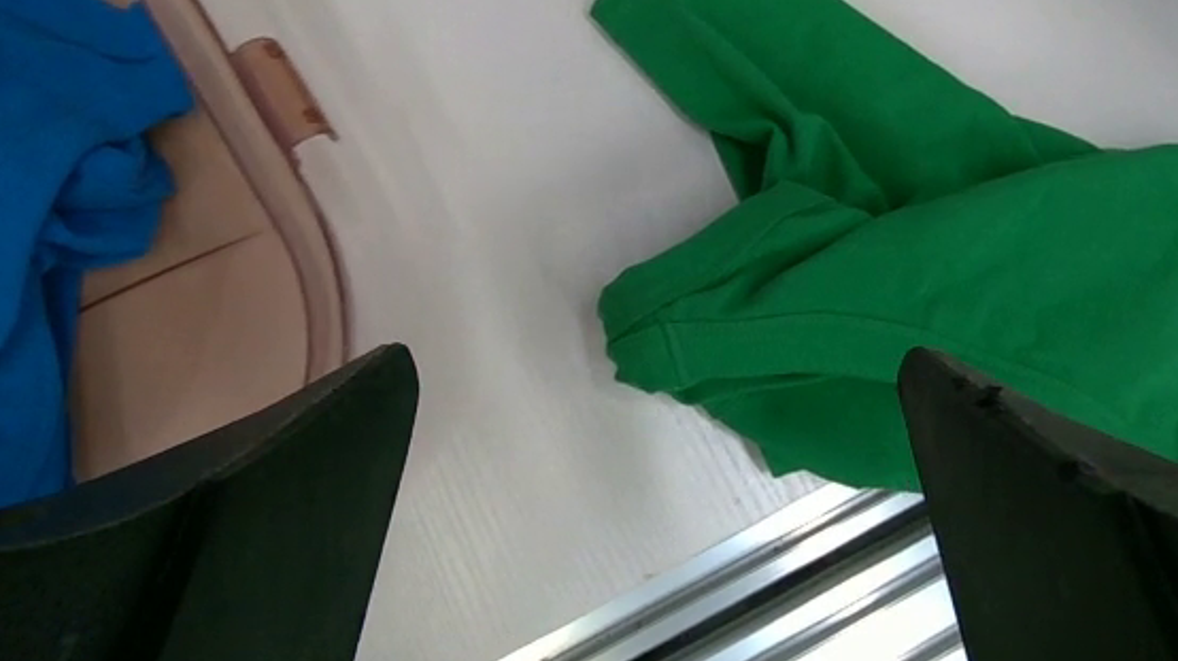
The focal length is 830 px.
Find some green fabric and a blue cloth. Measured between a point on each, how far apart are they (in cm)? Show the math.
Green fabric: at (1128, 285), depth ≈ 33.9 cm
Blue cloth: at (88, 77), depth ≈ 32.9 cm
Gap in the image plane ≈ 43.0 cm
Depth gap = 33.9 - 32.9 = 1.0 cm
Distance = sqrt(gap in the image plane^2 + depth gap^2) = sqrt(43.0^2 + 1.0^2) = 43.0 cm
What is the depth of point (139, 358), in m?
0.342
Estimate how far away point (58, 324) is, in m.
0.324
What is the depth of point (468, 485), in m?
0.351
